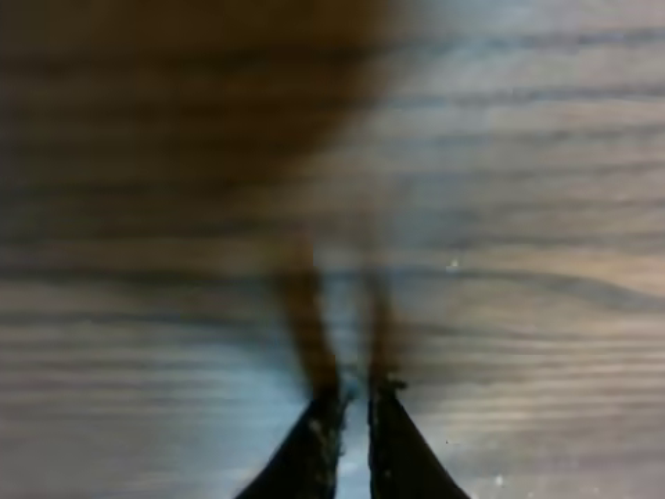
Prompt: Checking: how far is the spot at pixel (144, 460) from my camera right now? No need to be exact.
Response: Around 10 cm

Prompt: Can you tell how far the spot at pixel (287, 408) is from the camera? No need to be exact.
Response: Around 10 cm

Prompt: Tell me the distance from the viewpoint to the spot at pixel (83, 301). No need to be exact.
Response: Around 7 cm

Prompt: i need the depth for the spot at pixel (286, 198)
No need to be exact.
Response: Around 7 cm

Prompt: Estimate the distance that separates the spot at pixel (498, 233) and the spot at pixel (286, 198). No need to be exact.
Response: Around 3 cm

